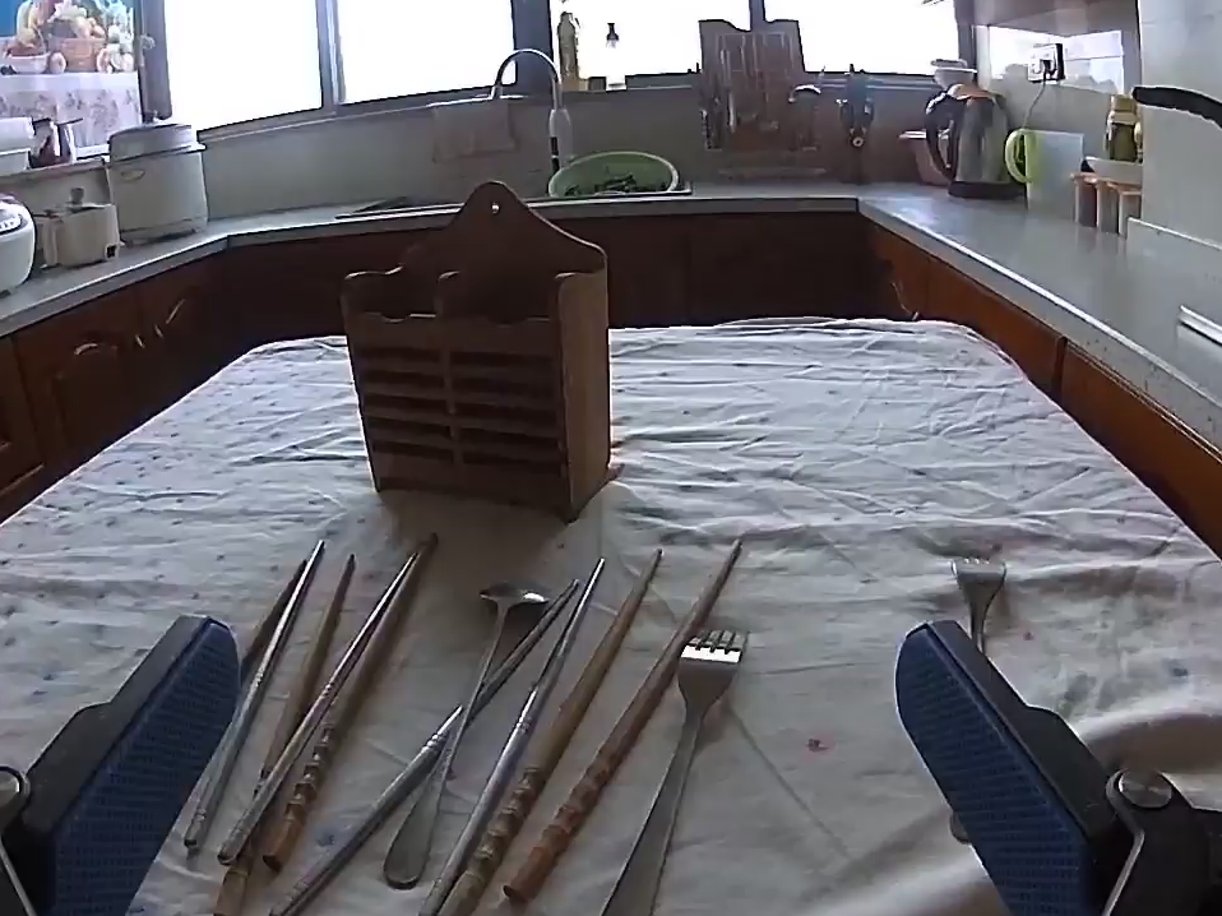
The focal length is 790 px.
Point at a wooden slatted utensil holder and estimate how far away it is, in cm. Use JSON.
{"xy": [482, 387], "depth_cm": 44.0}
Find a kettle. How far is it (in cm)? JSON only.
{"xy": [967, 142], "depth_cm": 146.0}
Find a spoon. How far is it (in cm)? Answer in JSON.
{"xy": [424, 824], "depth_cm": 23.8}
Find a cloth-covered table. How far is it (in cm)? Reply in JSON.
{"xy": [869, 439], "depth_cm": 50.9}
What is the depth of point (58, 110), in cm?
186.8
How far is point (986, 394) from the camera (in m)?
0.56
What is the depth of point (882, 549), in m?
0.38
